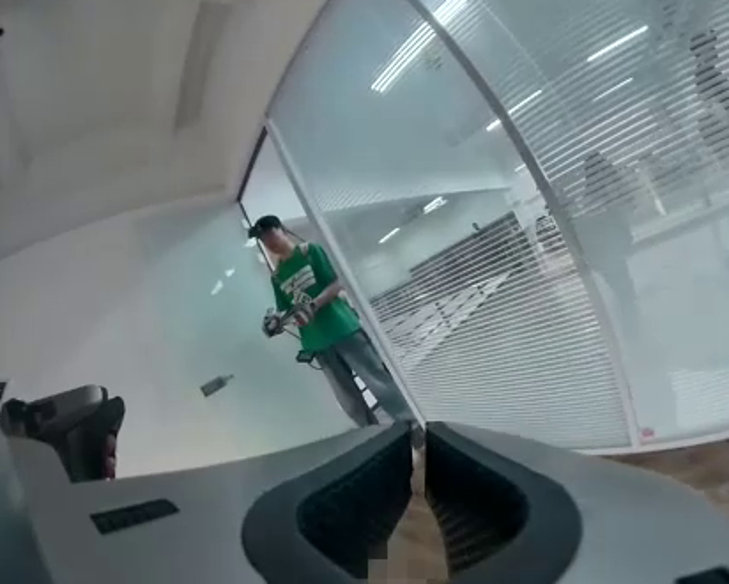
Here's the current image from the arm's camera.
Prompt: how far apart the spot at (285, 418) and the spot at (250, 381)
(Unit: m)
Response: 0.353m

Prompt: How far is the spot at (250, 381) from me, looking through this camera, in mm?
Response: 1784mm

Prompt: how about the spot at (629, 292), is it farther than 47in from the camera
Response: No

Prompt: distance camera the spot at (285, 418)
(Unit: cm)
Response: 178.6cm

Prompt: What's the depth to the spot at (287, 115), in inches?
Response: 49.6in

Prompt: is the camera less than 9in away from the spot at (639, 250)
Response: No

